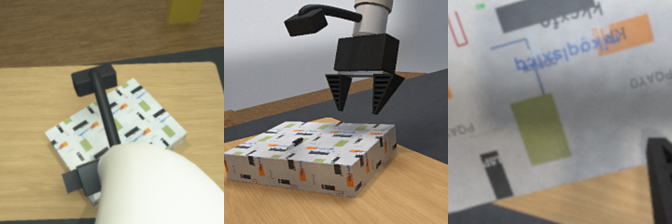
> What distance separates the spot at pixel (611,188) from the camera? Roughly is fine.
approx. 22 centimeters
> From the camera's point of view, which is nearer: the box at pixel (635,0) or the spot at pixel (551,171)?
the box at pixel (635,0)
> Can you estimate how far the box at pixel (635,0) is from the spot at pixel (569,131)? Roughly is fine.
approx. 5 centimeters
> How far is the spot at pixel (551,171) to the spot at pixel (567,150)? Roughly is fine.
approx. 1 centimeter
> How far away from the viewer does the spot at pixel (531,177) sit? Roughly is fine.
approx. 17 centimeters
> What's the depth to the spot at pixel (567,150)? Roughly is fine.
approx. 17 centimeters
> Estimate the distance between the camera and the spot at pixel (537,143). Roughly is fine.
approx. 17 centimeters
